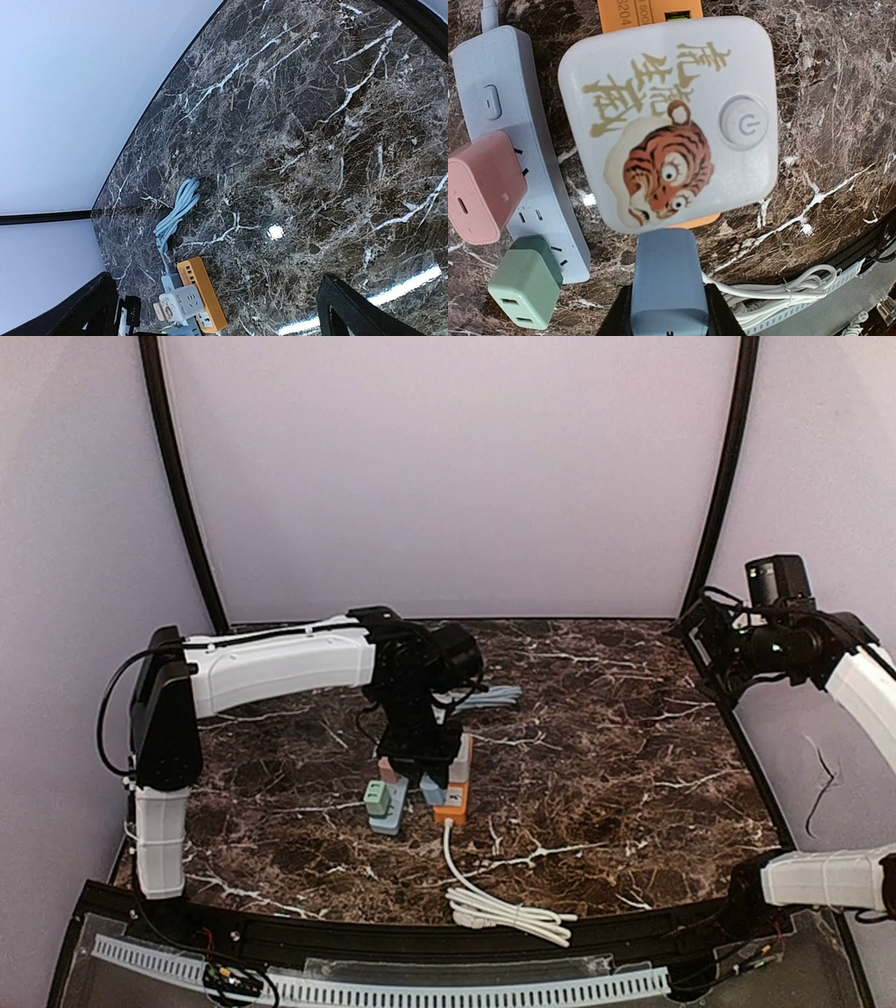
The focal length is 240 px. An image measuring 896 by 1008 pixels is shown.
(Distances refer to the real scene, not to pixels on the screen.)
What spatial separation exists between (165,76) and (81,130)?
0.273 metres

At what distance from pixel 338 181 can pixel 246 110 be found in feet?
0.608

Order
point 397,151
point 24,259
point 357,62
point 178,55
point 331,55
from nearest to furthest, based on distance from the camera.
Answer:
1. point 397,151
2. point 357,62
3. point 331,55
4. point 178,55
5. point 24,259

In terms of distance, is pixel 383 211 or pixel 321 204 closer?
pixel 383 211

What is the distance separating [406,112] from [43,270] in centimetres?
112.1

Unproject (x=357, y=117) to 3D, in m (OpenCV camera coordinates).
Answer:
(0.177, -0.065, 0.263)

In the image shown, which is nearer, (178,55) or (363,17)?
(363,17)

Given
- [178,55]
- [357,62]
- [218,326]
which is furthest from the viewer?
[178,55]

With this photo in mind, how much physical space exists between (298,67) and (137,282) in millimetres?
694

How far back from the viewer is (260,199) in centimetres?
36.3

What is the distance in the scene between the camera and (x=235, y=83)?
1.303 ft

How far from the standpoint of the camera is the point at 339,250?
27.6 cm

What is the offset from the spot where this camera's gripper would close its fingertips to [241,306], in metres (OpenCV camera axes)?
(0.043, 0.198, 0.291)

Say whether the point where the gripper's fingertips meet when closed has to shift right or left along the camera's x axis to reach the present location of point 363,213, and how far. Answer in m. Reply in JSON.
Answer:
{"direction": "right", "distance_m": 0.182}

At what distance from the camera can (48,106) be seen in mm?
460

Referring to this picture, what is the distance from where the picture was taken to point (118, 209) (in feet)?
2.339

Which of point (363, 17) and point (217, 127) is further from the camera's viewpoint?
point (217, 127)

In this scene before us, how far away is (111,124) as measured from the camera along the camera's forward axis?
0.612 metres

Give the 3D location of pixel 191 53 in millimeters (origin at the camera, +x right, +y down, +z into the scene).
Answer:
(-56, -250, 477)

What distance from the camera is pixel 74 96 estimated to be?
0.480 metres

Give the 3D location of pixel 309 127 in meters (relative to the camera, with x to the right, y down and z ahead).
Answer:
(0.126, -0.056, 0.310)

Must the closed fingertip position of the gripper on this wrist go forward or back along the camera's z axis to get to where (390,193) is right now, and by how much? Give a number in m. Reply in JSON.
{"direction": "forward", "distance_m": 0.141}

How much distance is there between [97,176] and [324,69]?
77.7cm

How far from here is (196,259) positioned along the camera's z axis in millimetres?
443

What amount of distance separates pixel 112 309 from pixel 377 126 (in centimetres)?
31.2

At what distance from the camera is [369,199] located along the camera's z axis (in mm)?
253

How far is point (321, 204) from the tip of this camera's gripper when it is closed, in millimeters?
247
